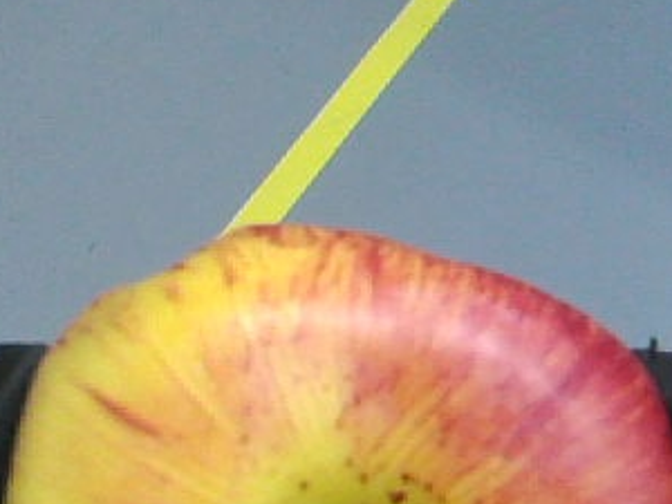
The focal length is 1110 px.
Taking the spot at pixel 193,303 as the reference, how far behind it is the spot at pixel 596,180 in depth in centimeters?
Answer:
Around 125 cm deeper.
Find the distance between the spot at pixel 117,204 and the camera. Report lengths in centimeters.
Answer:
Approximately 142 cm.
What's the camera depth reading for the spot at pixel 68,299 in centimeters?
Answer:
Depth: 135 cm.
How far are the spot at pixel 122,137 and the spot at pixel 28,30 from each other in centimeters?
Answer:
27 cm
